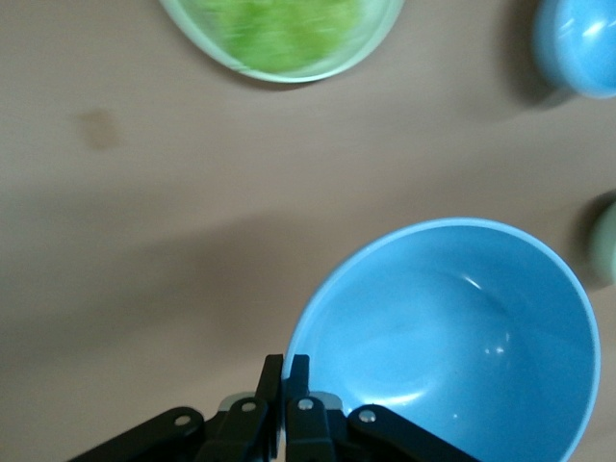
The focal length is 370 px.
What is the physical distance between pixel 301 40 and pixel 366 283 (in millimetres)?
207

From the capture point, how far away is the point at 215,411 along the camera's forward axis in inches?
14.98

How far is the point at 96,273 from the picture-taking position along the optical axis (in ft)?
1.039

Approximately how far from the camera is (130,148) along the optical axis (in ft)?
0.983

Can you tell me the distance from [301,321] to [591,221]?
1.557ft

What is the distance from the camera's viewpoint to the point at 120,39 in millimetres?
279

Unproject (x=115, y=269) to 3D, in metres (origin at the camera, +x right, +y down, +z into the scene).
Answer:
(-0.168, 0.029, 0.320)

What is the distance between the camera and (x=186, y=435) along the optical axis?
0.342 feet

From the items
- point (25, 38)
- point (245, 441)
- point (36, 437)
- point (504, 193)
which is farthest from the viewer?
point (504, 193)

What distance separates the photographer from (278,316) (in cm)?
37.3

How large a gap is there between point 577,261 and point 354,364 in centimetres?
43.0

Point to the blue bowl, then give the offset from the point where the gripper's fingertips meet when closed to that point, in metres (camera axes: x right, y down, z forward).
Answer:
(451, 337), offset (0.077, -0.014, 0.011)

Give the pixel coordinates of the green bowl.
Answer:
[606, 242]

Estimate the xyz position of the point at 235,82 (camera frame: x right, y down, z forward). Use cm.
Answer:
(-6.3, -12.7, 30.8)

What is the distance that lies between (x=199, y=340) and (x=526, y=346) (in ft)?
0.934

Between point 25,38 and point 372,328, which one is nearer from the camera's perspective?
point 372,328

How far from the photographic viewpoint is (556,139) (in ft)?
1.348

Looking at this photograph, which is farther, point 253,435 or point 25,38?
point 25,38

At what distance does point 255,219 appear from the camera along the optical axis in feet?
1.123
